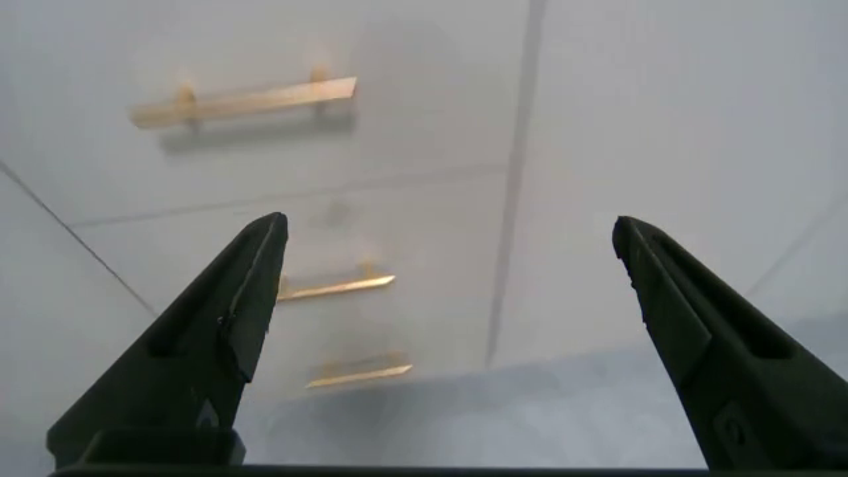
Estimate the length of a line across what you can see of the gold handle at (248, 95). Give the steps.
Physical size ≈ 17.3 cm
Opposite edges: (129, 113), (355, 80)
Size in pixels = √((355 − 129)² + (113 − 80)²) = 228 px
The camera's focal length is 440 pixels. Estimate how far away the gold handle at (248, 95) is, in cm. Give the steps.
Depth = focal length × physical size / size in pixels = 440 × 17.3 / 228 = 33.4 cm
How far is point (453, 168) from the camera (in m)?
0.43
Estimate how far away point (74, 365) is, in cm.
55.3
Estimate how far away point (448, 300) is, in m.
0.58
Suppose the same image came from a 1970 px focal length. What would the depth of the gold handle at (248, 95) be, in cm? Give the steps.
Depth = focal length × physical size / size in pixels = 1970 × 17.3 / 228 = 149.5 cm
